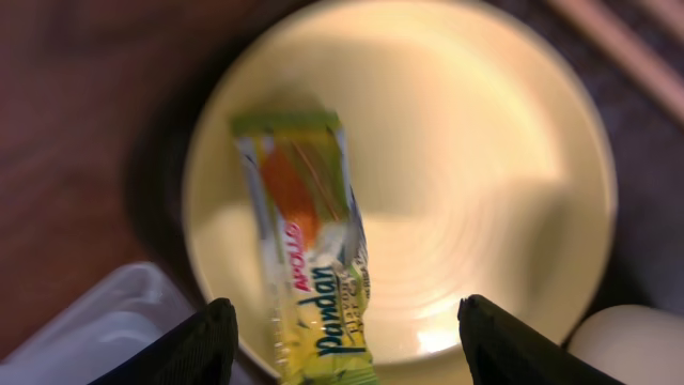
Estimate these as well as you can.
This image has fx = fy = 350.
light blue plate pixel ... Not in view
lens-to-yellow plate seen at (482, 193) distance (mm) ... 167
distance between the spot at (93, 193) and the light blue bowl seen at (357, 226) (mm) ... Not in frame
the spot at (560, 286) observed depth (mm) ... 157
